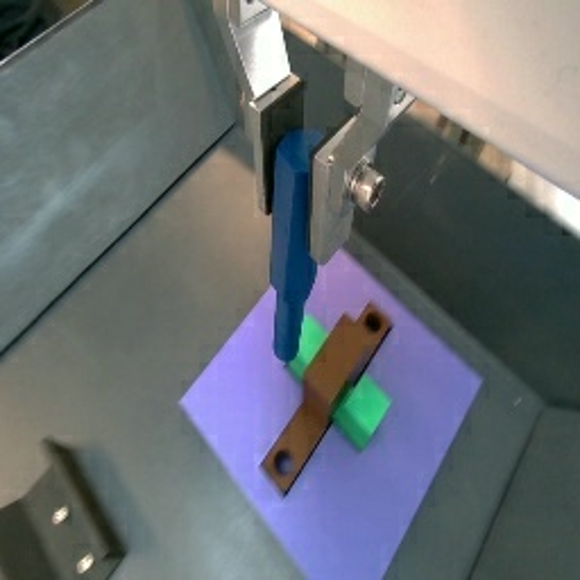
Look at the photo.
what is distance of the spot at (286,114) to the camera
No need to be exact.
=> Somewhere near 13 centimetres.
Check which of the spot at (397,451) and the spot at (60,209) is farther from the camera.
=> The spot at (60,209), by depth.
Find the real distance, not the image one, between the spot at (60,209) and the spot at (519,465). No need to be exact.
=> About 62 centimetres, straight-line.
